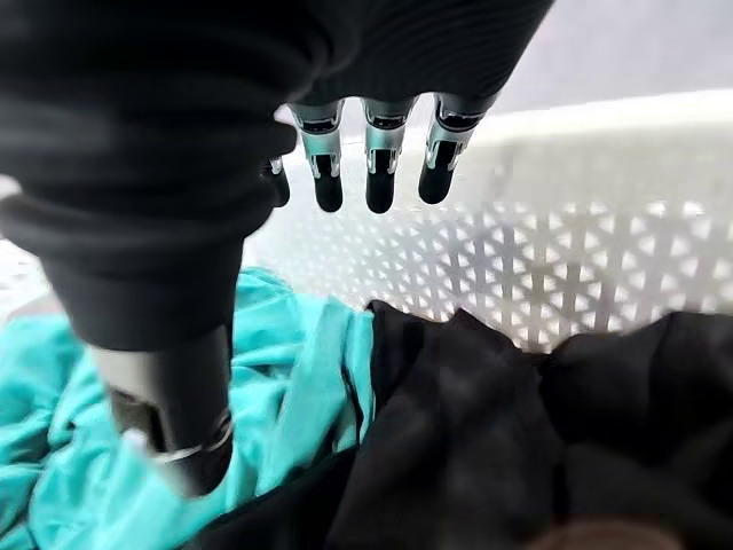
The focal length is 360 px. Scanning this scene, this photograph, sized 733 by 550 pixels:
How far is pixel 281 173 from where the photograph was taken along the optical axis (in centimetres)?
15.6

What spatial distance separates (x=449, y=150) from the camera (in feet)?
0.433

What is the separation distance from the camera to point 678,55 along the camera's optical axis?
0.310 meters

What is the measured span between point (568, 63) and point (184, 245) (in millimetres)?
441

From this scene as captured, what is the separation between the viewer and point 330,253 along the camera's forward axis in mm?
301

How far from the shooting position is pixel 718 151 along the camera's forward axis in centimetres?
13.7

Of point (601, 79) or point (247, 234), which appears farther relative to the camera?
point (601, 79)

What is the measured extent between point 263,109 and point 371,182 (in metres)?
0.109

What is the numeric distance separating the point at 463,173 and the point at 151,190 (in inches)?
7.31

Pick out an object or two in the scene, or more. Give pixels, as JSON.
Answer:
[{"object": "teal garment", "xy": [298, 391]}]

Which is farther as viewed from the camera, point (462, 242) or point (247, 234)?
point (462, 242)

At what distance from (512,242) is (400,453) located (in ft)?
0.459

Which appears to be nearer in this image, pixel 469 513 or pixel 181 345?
pixel 181 345

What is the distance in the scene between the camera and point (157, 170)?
4.7 centimetres

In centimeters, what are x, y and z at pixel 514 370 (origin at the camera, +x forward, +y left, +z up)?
(17.6, -8.0, -3.8)

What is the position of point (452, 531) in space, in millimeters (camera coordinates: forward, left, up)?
(121, -35, -80)

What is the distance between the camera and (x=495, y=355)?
176 mm

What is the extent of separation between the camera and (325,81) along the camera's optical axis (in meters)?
0.077
